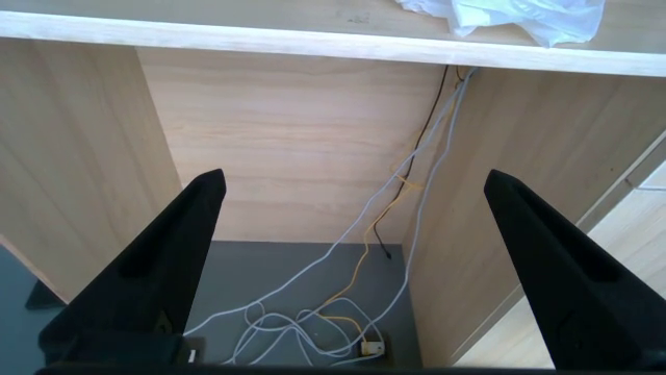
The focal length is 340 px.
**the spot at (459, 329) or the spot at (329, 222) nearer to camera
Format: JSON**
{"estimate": "spot at (459, 329)"}

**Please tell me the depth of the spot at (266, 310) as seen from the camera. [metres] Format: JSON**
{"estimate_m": 1.158}

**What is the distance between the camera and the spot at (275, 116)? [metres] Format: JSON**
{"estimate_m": 0.920}

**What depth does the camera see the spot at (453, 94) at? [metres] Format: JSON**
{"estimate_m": 0.846}

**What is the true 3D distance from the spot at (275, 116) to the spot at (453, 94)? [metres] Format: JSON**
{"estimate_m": 0.456}

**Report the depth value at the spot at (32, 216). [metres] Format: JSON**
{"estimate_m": 0.508}

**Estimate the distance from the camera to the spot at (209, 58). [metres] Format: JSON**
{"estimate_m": 0.804}

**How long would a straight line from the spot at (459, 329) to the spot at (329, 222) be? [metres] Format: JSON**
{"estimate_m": 0.564}

